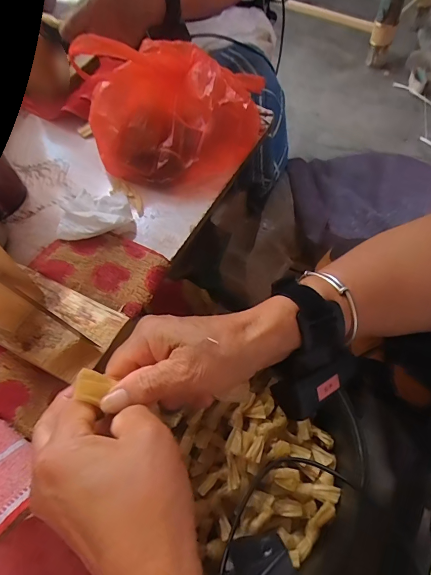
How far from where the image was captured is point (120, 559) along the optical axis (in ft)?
0.516

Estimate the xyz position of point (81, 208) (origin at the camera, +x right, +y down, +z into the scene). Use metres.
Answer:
(-0.139, -0.082, 0.373)

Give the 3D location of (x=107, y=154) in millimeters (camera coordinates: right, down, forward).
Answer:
(-121, -149, 402)

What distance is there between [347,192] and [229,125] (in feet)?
1.085

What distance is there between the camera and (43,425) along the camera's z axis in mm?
218

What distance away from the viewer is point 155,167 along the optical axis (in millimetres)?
399

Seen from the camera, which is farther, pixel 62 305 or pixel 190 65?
pixel 190 65

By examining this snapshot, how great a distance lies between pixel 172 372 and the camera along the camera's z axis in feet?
0.707

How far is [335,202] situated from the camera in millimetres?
626

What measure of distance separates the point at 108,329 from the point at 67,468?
14.8 cm

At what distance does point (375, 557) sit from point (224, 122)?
0.517 meters

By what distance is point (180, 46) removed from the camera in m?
0.404

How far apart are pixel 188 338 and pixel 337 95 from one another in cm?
130.9

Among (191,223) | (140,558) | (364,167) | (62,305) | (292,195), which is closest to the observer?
(140,558)

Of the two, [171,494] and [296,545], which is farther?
[296,545]

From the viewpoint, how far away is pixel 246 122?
0.425m

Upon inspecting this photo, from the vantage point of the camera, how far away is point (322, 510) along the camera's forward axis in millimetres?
412

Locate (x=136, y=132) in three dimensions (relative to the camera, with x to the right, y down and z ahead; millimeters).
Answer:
(-86, -168, 389)

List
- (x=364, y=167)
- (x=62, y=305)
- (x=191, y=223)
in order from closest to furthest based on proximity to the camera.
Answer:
(x=62, y=305)
(x=191, y=223)
(x=364, y=167)

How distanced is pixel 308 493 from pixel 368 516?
72 millimetres

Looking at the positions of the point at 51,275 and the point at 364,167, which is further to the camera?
the point at 364,167

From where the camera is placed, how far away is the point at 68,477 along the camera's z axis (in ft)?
0.562

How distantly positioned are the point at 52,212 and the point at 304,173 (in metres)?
0.445
